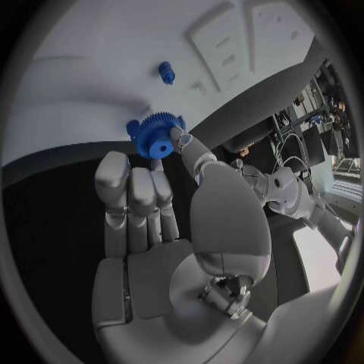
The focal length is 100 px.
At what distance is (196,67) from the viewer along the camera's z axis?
0.091 meters

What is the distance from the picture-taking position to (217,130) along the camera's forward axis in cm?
35.6

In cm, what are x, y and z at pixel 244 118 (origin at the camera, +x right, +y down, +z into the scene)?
(25.2, -19.5, 31.8)

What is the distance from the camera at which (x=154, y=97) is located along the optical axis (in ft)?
0.374

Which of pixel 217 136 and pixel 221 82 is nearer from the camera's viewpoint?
pixel 221 82

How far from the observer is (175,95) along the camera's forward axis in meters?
0.123

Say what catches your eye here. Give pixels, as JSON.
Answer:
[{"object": "blue gear", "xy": [157, 136]}]

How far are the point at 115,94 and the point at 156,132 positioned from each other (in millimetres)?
59

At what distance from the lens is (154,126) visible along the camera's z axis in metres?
0.103

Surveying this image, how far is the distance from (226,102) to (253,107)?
6.44 inches

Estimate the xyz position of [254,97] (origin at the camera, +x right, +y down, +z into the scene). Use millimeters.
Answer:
(203, -181, 192)

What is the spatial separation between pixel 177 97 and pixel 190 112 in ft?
0.183

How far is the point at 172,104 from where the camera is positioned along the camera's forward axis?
13.9 cm

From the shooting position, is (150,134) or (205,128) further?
(205,128)

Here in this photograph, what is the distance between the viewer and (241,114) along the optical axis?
10.77 inches

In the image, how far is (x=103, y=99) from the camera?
3.05 inches

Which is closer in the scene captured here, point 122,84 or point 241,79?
point 122,84
